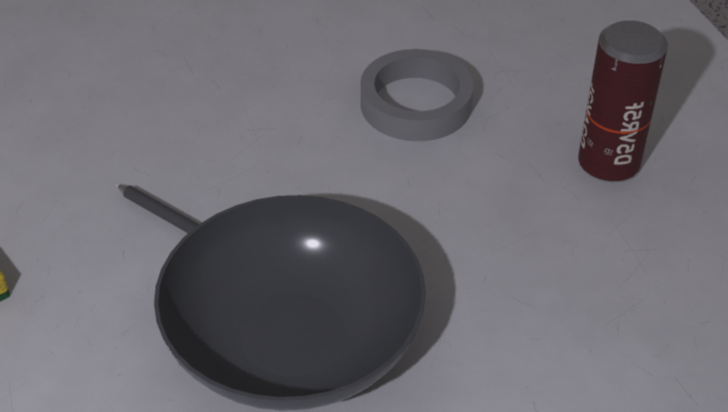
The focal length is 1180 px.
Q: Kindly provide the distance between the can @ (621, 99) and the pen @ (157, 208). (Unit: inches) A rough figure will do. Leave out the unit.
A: 15
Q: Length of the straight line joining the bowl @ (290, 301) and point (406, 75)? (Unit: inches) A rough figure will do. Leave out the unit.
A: 11
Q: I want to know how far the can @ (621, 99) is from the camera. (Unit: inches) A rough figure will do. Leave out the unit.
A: 37
